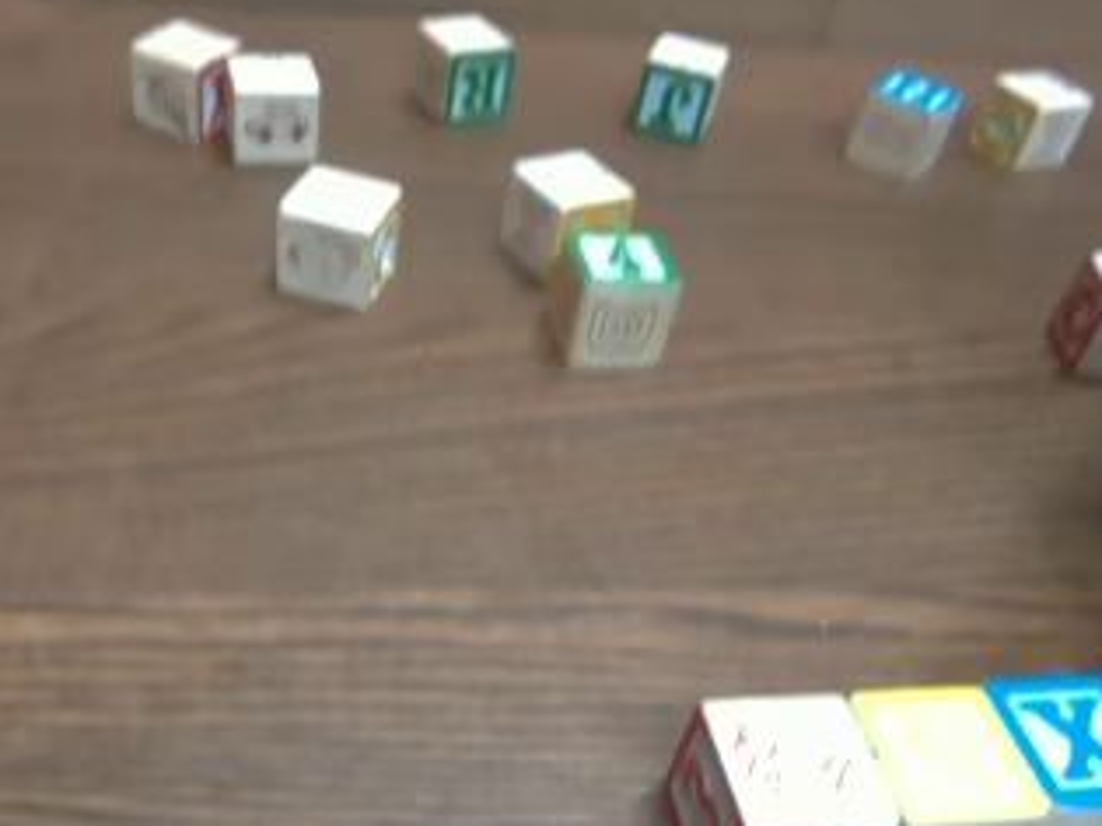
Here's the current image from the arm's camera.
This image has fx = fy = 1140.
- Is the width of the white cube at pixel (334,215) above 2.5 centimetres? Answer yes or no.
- yes
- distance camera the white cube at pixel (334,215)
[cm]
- 33.8 centimetres
